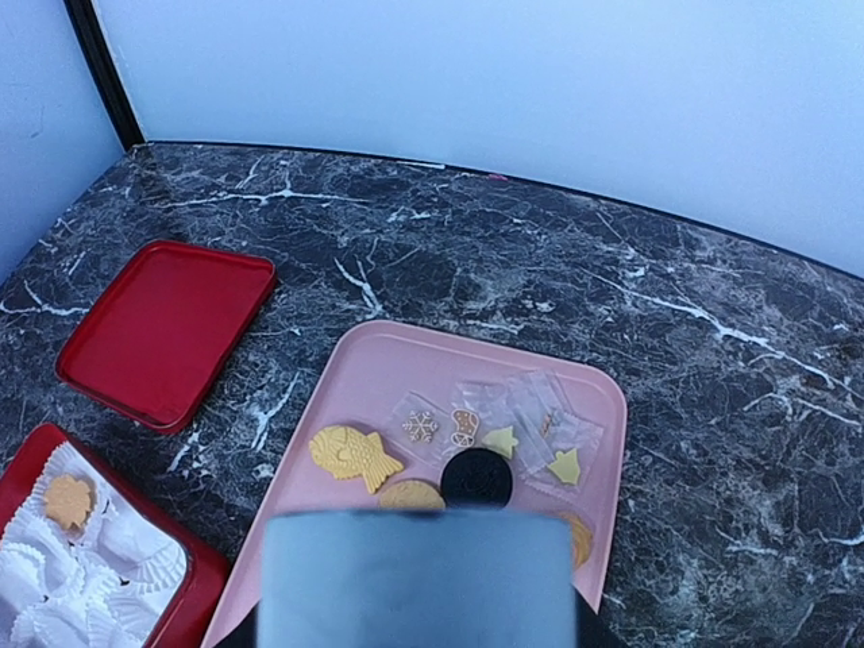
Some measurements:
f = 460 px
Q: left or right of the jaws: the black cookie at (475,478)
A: Right
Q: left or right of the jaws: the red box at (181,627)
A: Left
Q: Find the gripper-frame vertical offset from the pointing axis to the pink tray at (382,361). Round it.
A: Down: 9 cm
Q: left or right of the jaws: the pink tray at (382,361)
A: Left
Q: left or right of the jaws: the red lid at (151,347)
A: Left
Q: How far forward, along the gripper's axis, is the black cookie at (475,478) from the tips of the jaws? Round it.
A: 15 cm
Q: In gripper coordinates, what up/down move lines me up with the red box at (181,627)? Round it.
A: Down: 16 cm
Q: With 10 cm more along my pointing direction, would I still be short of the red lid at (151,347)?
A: Yes
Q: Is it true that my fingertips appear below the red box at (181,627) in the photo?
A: No
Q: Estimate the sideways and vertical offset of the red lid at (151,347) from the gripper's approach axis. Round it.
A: Left: 24 cm / down: 9 cm
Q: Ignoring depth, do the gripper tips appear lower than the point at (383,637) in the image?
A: No
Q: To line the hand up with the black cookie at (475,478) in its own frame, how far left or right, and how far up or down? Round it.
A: Right: 3 cm / down: 12 cm
